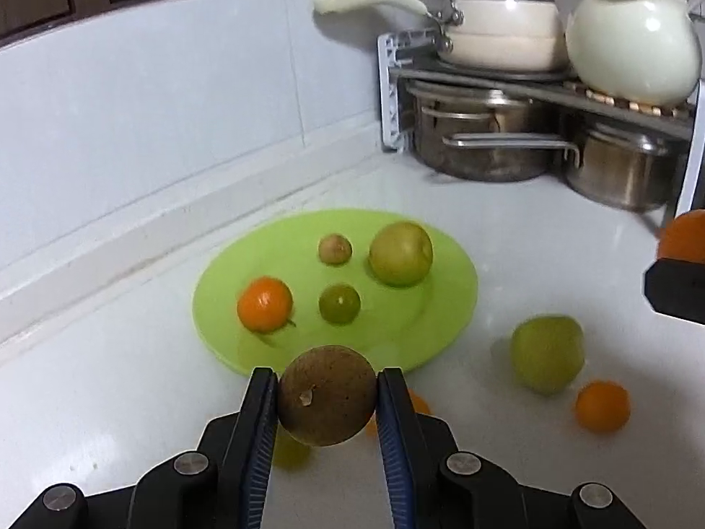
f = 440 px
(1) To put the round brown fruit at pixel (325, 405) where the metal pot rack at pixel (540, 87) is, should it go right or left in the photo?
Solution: right
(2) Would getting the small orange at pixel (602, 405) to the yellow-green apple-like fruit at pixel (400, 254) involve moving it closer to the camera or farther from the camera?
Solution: farther
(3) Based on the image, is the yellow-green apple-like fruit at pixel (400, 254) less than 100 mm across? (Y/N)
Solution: Y
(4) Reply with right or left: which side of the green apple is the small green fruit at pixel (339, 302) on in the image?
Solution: left
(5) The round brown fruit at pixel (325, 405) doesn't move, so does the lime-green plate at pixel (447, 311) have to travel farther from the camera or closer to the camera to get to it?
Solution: closer
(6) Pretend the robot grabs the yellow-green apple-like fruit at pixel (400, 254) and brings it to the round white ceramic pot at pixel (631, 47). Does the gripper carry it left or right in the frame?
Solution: right
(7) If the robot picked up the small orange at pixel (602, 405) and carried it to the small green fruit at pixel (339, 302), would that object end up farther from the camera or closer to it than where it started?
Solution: farther
